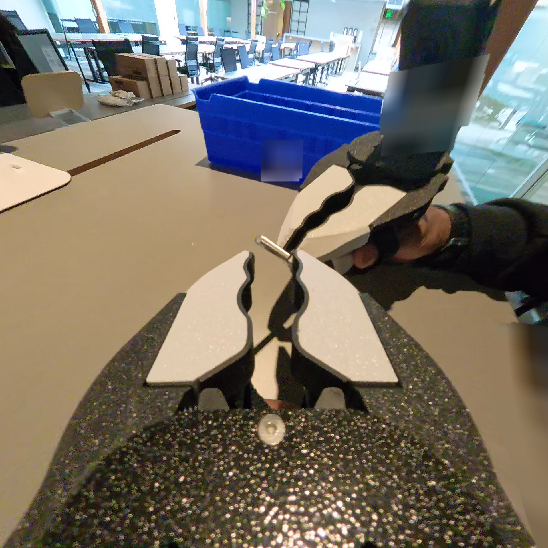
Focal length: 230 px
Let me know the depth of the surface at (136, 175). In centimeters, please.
35.3 cm

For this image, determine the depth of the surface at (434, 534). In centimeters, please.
3.8 cm

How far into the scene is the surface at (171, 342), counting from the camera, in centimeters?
7.4 cm

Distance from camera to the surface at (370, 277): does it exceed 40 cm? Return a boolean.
false

